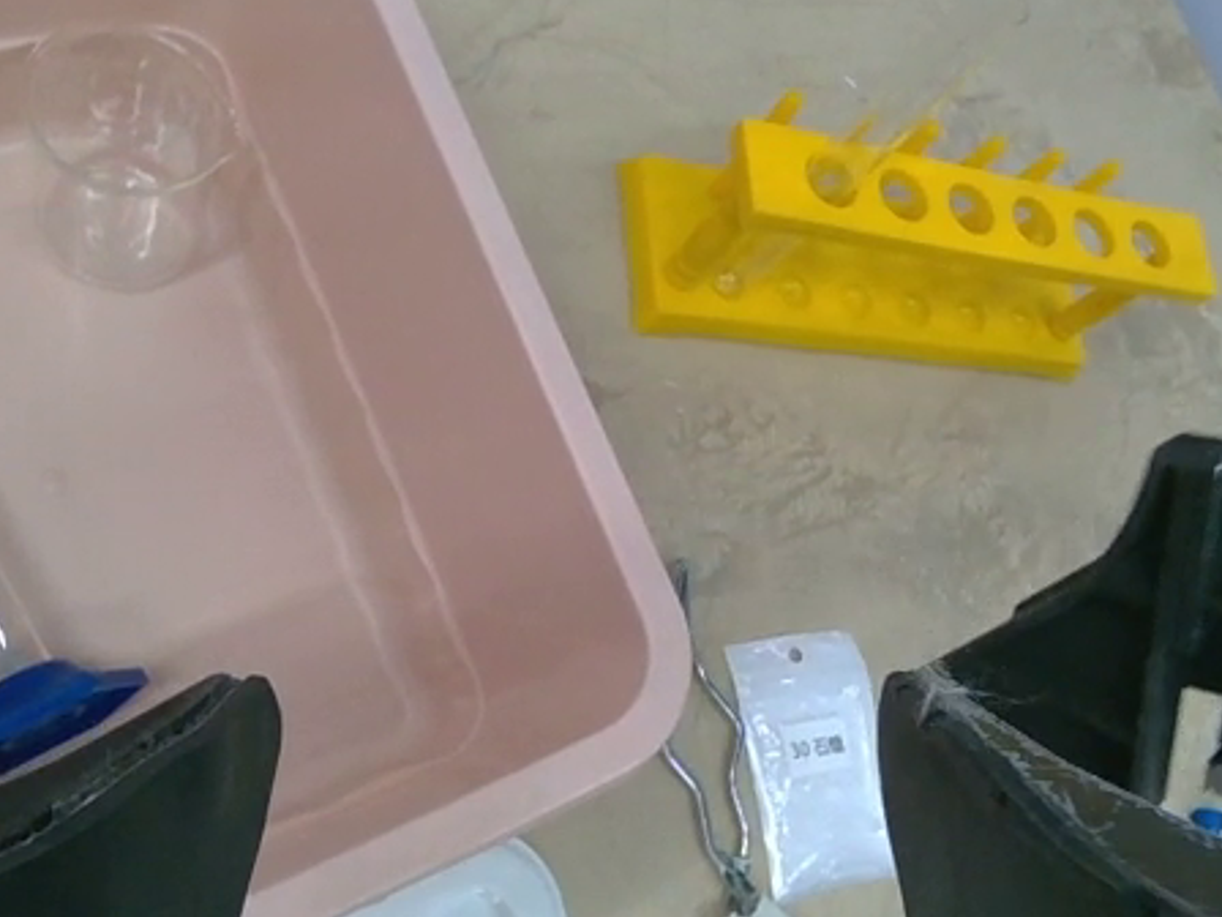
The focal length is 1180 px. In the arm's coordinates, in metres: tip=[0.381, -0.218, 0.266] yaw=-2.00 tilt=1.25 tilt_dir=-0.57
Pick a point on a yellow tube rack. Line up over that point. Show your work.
Yellow tube rack: at (830, 279)
Spot straight below the gripper: (381, 810)
Error right in the image ≈ 0.197 m
Error up in the image ≈ 0.249 m
Image right, in the arm's axes = (cos(yaw), sin(yaw)) = (cos(-2.00), sin(-2.00)) = (-0.416, -0.909)
Image up, in the arm's axes = (-sin(yaw), cos(yaw)) = (0.909, -0.416)
Move = error right × image right + error up × image up = 0.197 × (-0.416, -0.909) + 0.249 × (0.909, -0.416) = (0.144, -0.283) m
Target = tip + move = (0.381, -0.218) + (0.144, -0.283) = (0.525, -0.501) m
Length of the move = √(0.144² + (-0.283)²) = 0.318 m
Lined up to begin with (within 0.02 m)? 0.318 ≥ 0.02, so no
